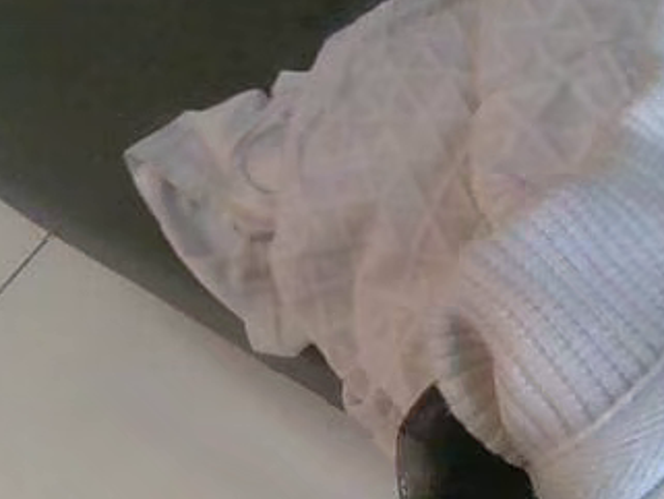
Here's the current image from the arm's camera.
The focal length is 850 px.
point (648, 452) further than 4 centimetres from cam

yes

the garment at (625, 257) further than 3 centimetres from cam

yes

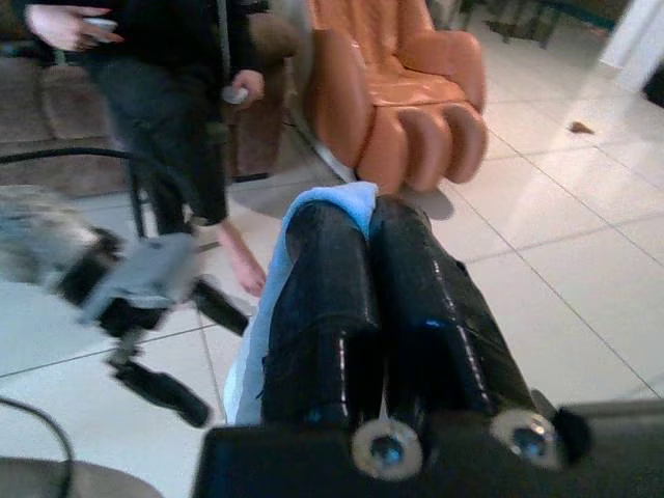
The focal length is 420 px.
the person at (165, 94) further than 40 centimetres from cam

yes

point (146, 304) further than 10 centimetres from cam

yes

